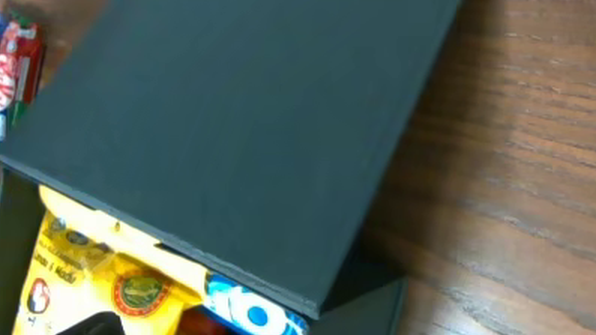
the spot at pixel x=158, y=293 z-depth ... 23.9 cm
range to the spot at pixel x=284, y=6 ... 22.3 cm
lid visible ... Yes
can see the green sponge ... No
